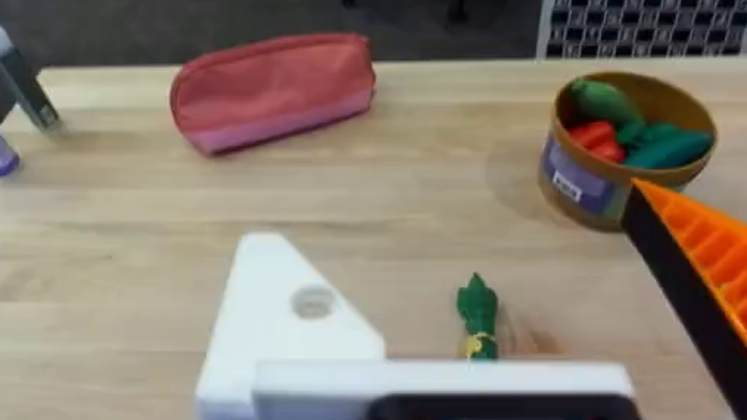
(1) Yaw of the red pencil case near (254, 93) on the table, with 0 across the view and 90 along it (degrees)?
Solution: 19
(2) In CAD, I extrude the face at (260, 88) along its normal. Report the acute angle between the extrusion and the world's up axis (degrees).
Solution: 57
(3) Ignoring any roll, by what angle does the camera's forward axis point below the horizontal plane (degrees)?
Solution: 50
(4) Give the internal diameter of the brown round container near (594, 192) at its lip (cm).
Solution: 13.3
